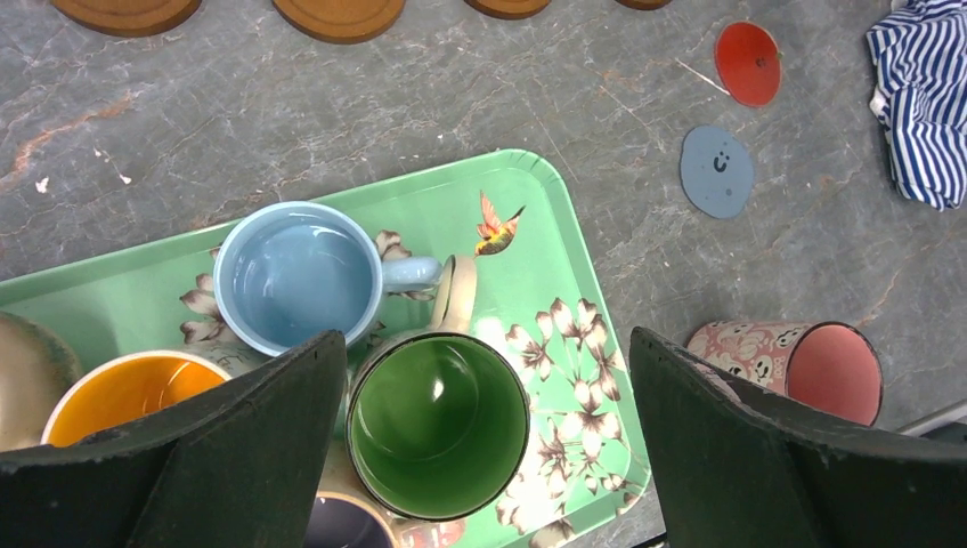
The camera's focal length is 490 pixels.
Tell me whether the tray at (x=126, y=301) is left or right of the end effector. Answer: left
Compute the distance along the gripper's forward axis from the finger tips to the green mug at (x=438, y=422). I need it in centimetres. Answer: 6.8
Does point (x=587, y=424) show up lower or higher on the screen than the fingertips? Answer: lower
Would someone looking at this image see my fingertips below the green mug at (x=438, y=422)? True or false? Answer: false
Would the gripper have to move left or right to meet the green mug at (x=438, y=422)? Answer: left
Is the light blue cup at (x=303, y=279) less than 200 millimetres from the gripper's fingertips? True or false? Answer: false
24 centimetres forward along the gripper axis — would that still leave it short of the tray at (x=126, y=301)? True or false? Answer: false
